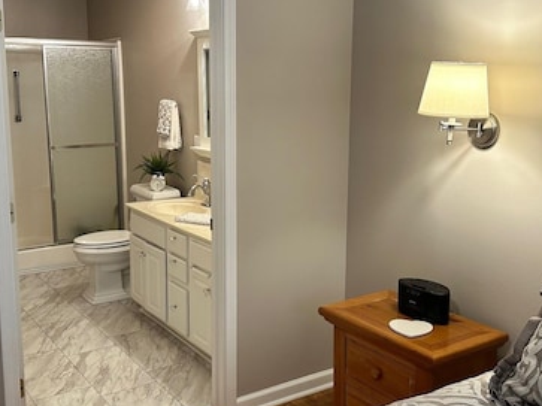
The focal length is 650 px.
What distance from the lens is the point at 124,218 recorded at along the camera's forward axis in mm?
6034

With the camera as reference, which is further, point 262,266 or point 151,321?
point 151,321

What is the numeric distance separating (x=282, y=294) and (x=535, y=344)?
156cm

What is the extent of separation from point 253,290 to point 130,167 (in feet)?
9.99

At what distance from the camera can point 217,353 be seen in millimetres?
3138

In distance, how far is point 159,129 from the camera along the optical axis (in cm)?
502

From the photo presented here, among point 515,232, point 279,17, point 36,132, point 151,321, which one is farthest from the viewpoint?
point 36,132

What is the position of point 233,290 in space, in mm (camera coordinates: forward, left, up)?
(3080, 177, -414)

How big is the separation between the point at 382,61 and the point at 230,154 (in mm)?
858

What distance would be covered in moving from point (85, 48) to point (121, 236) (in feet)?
6.14

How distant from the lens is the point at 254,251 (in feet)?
10.3

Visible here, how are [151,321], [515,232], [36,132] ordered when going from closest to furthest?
[515,232]
[151,321]
[36,132]

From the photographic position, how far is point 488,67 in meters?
2.60

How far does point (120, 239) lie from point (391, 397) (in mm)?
2765

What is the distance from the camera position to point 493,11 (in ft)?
8.43

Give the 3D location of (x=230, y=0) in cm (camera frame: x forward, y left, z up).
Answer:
(285, 18, 88)

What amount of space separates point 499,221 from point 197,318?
1756mm

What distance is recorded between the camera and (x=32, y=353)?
390 cm

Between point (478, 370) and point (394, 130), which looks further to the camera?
point (394, 130)

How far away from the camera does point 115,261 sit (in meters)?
4.78

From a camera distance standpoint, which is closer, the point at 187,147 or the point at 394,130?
the point at 394,130

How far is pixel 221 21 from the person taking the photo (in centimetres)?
286

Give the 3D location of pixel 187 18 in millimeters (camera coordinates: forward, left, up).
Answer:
(4505, 577, 1273)
